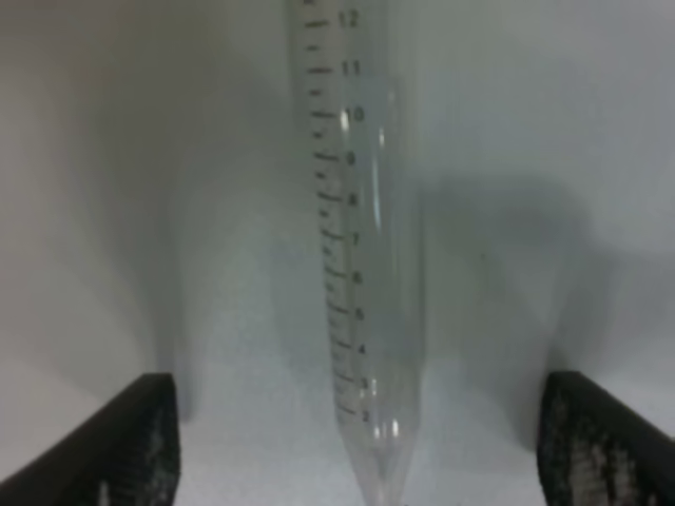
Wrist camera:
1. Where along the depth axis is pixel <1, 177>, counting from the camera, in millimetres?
121 millimetres
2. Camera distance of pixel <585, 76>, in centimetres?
11.4 centimetres
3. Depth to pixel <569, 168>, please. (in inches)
4.6 inches
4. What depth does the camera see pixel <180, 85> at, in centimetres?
11.6 centimetres
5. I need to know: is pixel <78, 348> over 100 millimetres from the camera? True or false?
true
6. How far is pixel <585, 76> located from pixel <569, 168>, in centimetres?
1.6 centimetres
